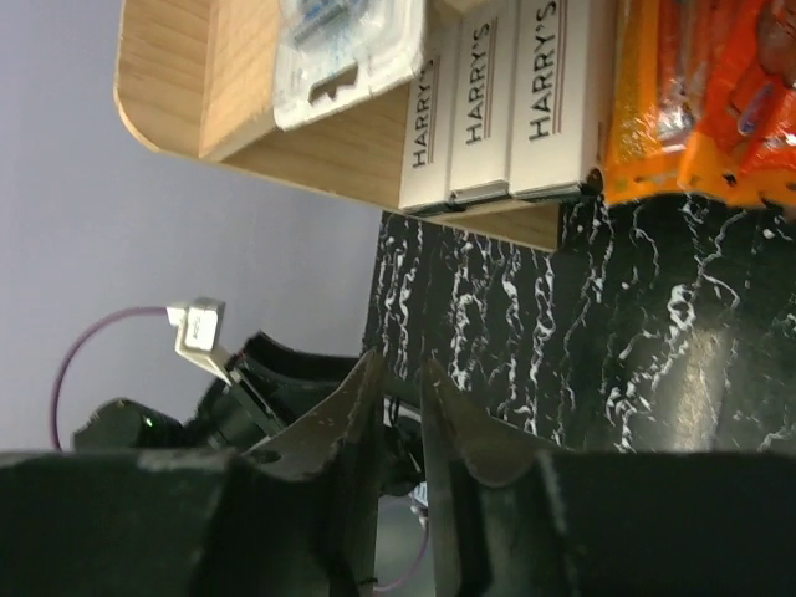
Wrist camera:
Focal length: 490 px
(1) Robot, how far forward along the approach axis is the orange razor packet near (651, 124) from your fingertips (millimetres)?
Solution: About 185 mm along the axis.
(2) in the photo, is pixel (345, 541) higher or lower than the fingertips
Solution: In the photo, pixel (345, 541) appears lower than the fingertips.
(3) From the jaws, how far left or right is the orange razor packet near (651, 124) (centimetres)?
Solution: Best guess: 15.0 cm to the right.
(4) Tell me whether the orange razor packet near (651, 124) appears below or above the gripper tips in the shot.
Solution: The orange razor packet near (651, 124) appears above the gripper tips in the shot.
